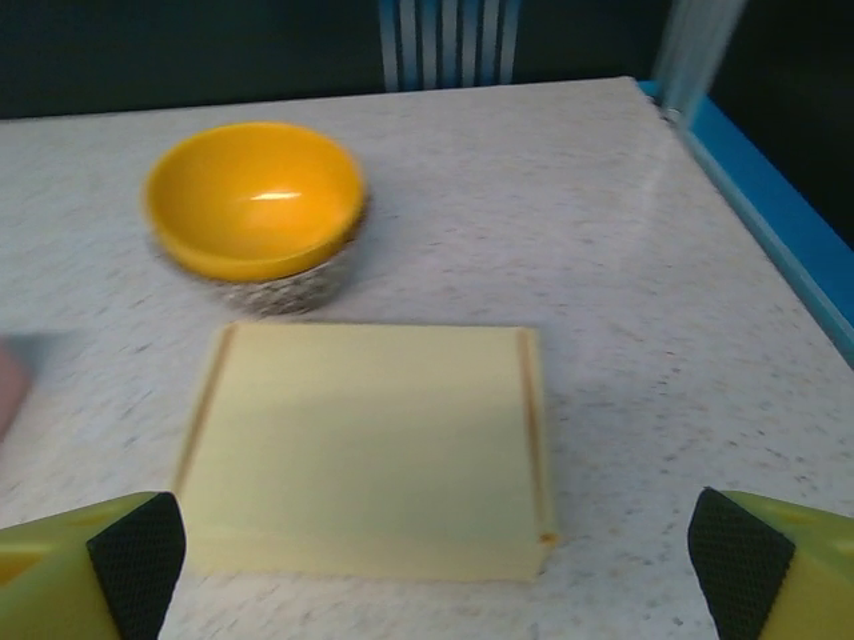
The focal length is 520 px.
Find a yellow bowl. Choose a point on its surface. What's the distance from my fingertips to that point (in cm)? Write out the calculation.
Where the fingertips would meet: pixel (436, 519), depth ≈ 9.3 cm
Yellow bowl: pixel (254, 200), depth ≈ 31.4 cm
Ahead = object depth - fingertip depth = 31.4 - 9.3 = 22.1 cm
Right of the fingertips ≈ -10.7 cm
Down from the fingertips ≈ -11.0 cm
Distance = sqrt(ahead^2 + right^2 + down^2) = sqrt(22.1^2 + (-10.7)^2 + (-11.0)^2) = 26.9 cm
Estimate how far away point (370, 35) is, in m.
0.458
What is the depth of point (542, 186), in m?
0.392
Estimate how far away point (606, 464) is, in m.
0.250
